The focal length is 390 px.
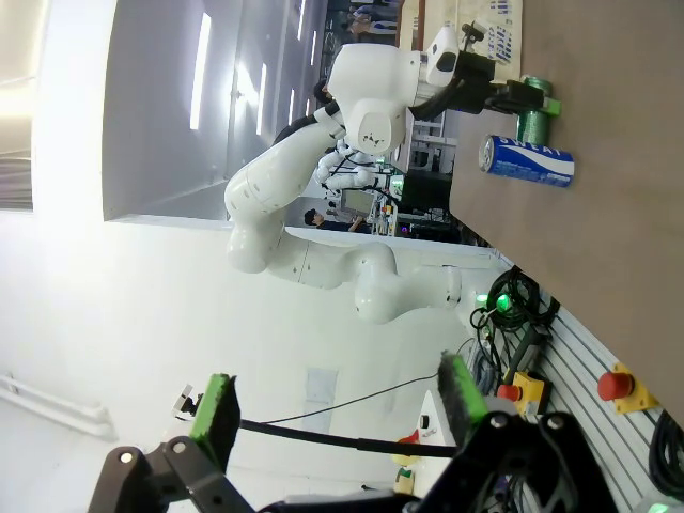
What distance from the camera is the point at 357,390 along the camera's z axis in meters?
2.20

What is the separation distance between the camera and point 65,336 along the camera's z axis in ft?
6.78

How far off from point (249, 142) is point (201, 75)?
1.40m

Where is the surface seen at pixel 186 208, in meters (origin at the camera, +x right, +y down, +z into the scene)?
(-1.267, -0.446, 2.927)

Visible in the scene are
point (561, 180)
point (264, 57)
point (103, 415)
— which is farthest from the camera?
point (264, 57)

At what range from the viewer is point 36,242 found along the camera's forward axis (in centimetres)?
186.7

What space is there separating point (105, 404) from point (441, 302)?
2511mm

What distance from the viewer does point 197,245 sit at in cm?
188.3

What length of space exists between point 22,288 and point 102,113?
136.0cm

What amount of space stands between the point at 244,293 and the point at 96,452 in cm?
180.4

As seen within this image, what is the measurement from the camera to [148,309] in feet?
6.54

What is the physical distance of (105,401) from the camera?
223.2 cm

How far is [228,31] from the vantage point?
3001mm

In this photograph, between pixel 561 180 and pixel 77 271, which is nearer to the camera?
pixel 561 180

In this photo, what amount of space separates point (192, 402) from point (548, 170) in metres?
0.68

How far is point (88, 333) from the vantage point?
6.745 ft

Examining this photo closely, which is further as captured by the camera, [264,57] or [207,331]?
[264,57]

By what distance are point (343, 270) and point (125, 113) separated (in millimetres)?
1831

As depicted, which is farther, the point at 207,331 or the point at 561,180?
the point at 207,331

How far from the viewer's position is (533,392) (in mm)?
664

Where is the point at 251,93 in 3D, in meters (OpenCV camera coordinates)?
(-0.987, -1.863, 3.834)

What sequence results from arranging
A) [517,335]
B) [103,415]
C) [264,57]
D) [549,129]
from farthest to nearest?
[264,57] > [103,415] > [517,335] > [549,129]

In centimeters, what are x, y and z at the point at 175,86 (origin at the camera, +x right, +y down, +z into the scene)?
(-120.1, -128.4, 238.3)
